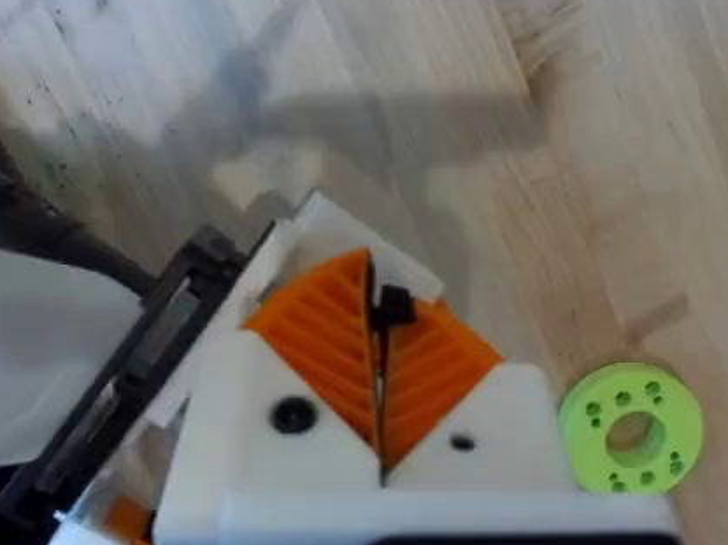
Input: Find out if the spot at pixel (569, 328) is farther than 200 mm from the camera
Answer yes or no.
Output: yes
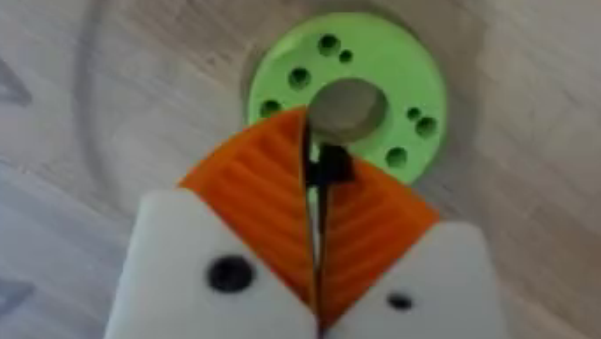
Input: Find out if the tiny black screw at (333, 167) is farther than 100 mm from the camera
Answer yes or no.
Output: yes
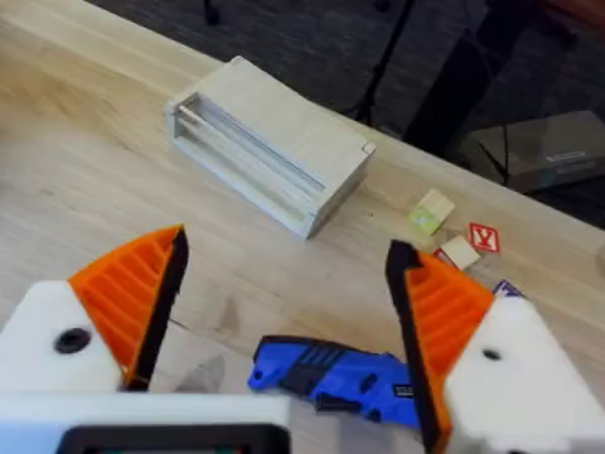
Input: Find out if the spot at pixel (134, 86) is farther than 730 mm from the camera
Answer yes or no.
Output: no
